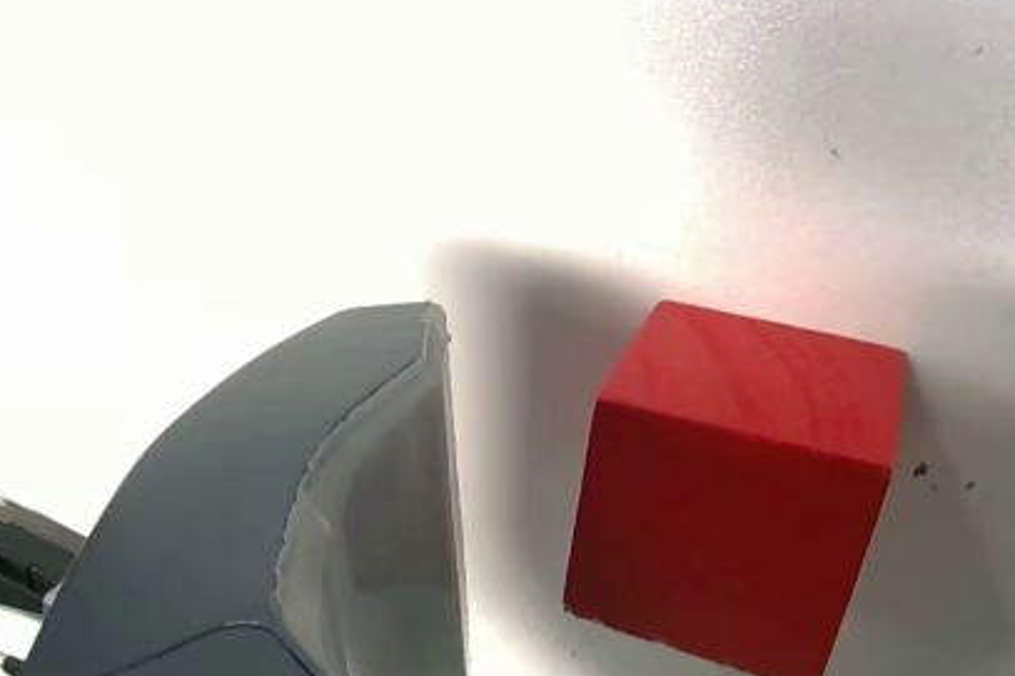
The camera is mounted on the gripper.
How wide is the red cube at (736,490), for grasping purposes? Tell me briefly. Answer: The red cube at (736,490) is approximately 4.0 centimetres in width.
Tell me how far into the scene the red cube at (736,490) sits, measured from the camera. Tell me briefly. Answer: The distance from the camera to the red cube at (736,490) is 13.4 centimetres.
